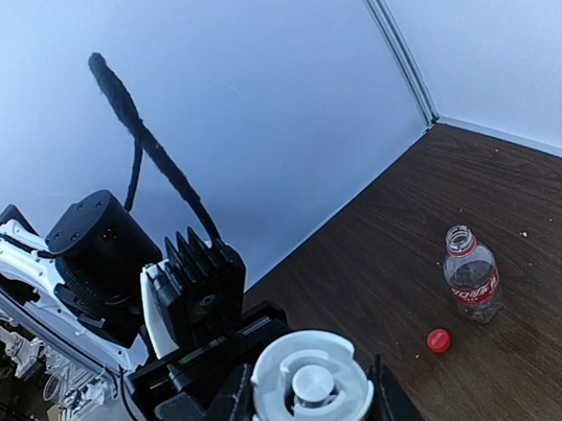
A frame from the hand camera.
Query: How far off is the table at (561, 208) from whoever took this picture (centimeters)?
Result: 41.5 centimetres.
Query: How far off is the point at (506, 14) from whoever took this picture (centimeters)?
Result: 41.0 centimetres.
Query: Guess how far the point at (259, 153) is from the lens. Give it in centimeters.
Result: 69.1 centimetres.
Query: Tell me the distance from the viewpoint to the point at (162, 368). Give it in centimeters.
Result: 16.7 centimetres.
Query: Determine whether the point at (304, 387) is located at a distance greater than 3 centimetres from the camera. Return a boolean.
Result: True
Query: Would the point at (76, 412) be farther from the viewpoint than the point at (488, 172)? Return a boolean.
Result: True
Query: Depth reading at the point at (97, 320) (centimeters)?
Result: 25.1 centimetres.
